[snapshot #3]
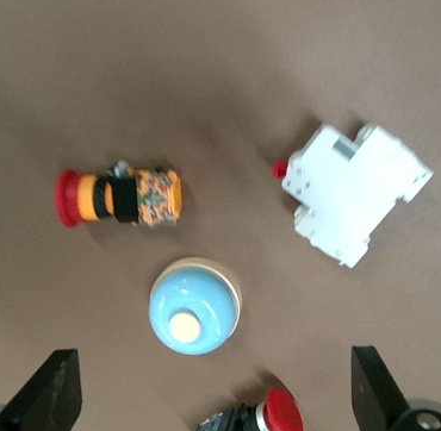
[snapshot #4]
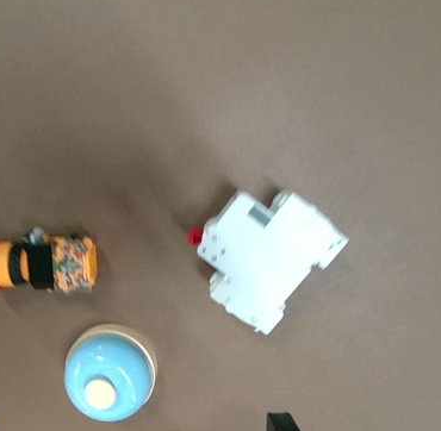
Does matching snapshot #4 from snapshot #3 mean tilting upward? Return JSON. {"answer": "yes"}
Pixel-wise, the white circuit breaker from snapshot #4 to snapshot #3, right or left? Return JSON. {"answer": "right"}
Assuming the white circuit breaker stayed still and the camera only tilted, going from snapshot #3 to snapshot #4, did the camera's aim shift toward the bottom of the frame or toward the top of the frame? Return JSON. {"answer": "toward the top of the frame"}
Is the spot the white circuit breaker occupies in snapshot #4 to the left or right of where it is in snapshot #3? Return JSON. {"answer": "left"}
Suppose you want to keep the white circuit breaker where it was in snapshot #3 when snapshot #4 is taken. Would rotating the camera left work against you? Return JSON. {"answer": "no"}
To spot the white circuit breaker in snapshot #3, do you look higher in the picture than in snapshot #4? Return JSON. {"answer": "yes"}
